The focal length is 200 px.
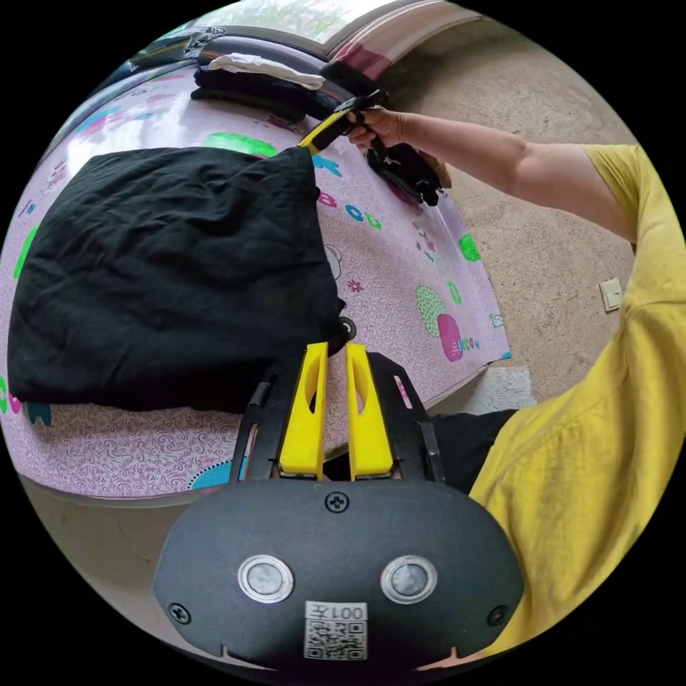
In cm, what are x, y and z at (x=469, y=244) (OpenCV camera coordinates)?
(53.3, -44.9, 70.5)

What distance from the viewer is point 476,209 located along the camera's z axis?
2.096 ft

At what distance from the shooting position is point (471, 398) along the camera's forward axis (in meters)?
0.771

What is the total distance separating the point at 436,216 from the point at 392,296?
0.725 meters

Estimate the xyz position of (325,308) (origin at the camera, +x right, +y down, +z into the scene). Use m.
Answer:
(-0.021, -0.043, 0.209)

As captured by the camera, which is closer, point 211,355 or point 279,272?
point 211,355

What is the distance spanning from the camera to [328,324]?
20.5 centimetres

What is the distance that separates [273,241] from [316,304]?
7.9 centimetres

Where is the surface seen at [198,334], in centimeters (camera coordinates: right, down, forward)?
(-11.6, -1.2, 13.4)

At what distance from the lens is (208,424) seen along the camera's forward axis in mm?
142

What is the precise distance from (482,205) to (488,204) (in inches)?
1.05

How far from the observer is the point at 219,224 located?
0.147 metres

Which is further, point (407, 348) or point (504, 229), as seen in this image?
point (504, 229)

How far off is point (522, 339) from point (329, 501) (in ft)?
2.901

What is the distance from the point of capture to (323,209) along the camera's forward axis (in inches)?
11.74

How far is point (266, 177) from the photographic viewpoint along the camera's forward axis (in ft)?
0.569

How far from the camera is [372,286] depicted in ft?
1.066

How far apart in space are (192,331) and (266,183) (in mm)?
185

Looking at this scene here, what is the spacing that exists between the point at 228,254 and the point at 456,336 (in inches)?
21.73

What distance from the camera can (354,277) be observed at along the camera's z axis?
0.303 meters

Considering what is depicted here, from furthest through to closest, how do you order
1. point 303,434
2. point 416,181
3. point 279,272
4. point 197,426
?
1. point 416,181
2. point 279,272
3. point 197,426
4. point 303,434

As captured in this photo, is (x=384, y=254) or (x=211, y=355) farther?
(x=384, y=254)

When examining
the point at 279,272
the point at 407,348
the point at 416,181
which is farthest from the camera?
the point at 416,181
